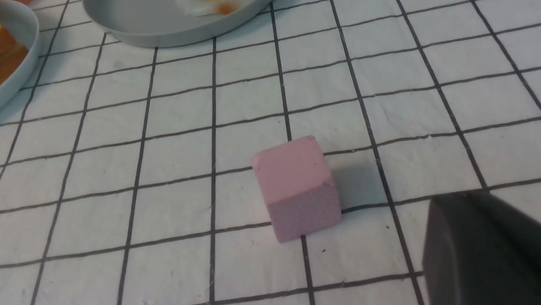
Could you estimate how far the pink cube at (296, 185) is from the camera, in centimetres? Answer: 25
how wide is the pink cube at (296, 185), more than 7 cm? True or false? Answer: False.
